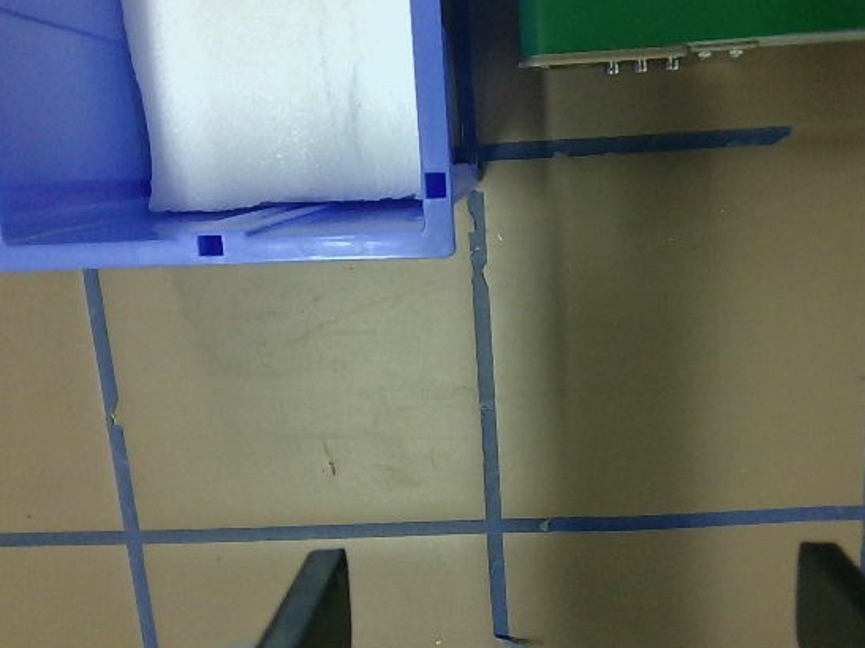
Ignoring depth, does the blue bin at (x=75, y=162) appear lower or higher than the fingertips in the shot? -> Higher
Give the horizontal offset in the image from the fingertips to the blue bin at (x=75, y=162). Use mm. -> Left by 225 millimeters
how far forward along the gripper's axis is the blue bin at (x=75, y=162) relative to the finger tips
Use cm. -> 20.6 centimeters
